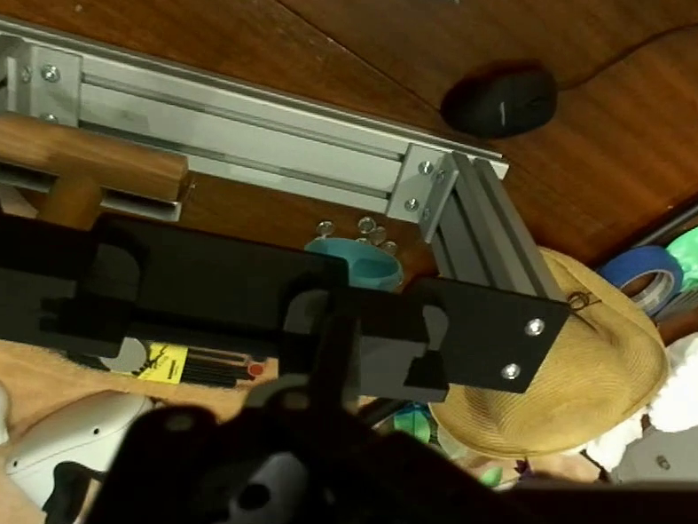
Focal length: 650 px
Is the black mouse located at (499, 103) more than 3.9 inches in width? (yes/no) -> No
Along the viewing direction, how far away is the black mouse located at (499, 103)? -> 23.3 inches from the camera.
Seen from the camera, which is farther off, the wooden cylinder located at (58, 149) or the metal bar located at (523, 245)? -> The metal bar.
